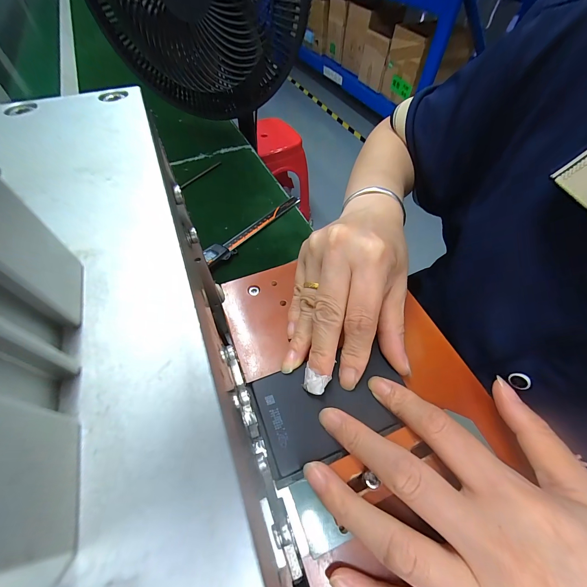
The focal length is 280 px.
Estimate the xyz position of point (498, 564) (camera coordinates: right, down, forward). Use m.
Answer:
(0.076, 0.100, 0.103)

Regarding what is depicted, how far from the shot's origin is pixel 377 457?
129mm

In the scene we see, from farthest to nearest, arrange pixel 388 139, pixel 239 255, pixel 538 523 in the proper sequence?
1. pixel 239 255
2. pixel 388 139
3. pixel 538 523

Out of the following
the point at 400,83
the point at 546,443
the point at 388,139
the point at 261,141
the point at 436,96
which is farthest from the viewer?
the point at 400,83

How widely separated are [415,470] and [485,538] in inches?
1.22

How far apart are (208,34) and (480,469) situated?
1.951ft

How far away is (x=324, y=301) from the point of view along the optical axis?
0.16m

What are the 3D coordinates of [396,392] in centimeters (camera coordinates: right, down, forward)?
(5.9, 5.7, 15.9)

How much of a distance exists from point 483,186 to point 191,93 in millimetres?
502

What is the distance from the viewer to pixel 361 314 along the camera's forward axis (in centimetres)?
15.8

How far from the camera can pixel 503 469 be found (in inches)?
4.81

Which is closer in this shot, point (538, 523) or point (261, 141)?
point (538, 523)

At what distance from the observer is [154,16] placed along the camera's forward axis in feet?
1.38

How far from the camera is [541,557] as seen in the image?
10.2cm

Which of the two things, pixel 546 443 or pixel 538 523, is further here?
pixel 546 443

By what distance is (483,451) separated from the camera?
0.416ft

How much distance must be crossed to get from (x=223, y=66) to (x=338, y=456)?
55.9 cm

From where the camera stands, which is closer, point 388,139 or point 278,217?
point 388,139

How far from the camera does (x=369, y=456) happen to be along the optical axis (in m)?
0.13

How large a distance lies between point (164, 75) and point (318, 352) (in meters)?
0.57

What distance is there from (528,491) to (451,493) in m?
0.03

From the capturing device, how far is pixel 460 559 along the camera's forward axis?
0.357ft

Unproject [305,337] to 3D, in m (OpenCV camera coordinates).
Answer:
(0.008, 0.028, 0.180)
